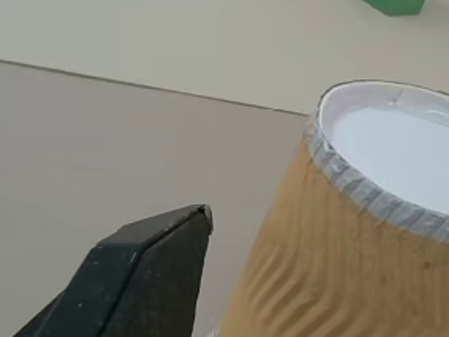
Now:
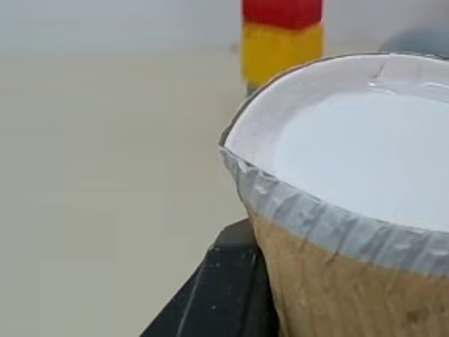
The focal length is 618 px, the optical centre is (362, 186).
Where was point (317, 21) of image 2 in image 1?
out of view
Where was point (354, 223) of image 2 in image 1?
moved
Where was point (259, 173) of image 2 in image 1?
moved
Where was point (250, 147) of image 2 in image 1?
moved
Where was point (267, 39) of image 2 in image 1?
out of view
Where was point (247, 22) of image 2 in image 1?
out of view
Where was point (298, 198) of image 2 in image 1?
moved
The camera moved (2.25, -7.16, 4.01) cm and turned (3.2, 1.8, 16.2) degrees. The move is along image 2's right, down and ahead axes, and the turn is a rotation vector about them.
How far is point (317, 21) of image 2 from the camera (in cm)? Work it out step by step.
In image 1: out of view, so can't triangulate
Depth ≈ 39.7 cm
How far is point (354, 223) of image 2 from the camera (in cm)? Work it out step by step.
In image 1: it moved, so can't triangulate
Depth ≈ 6.5 cm
